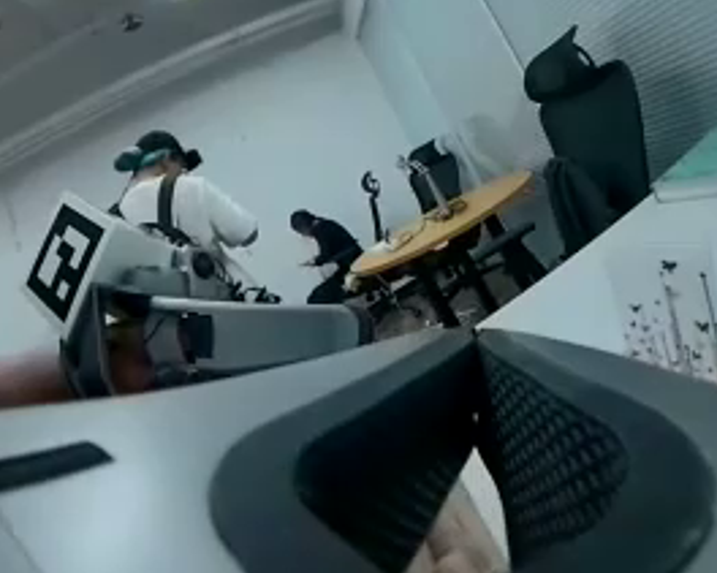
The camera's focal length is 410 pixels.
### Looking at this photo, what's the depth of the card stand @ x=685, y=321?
19.6 cm.

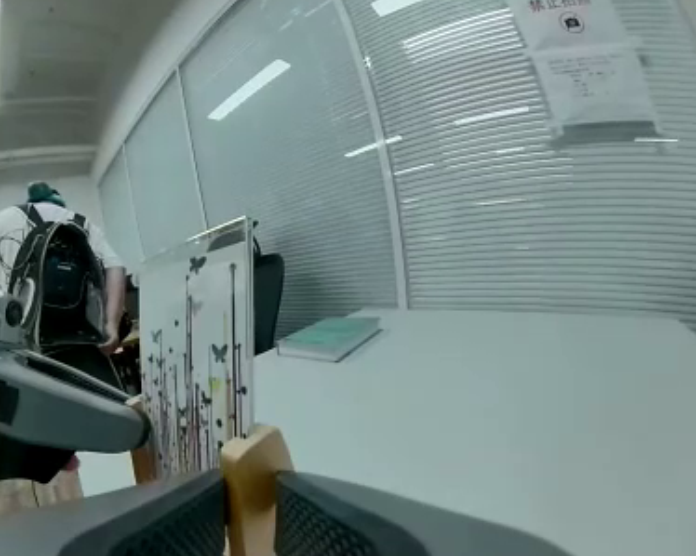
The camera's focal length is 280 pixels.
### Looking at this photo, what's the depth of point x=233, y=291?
10.2 cm.

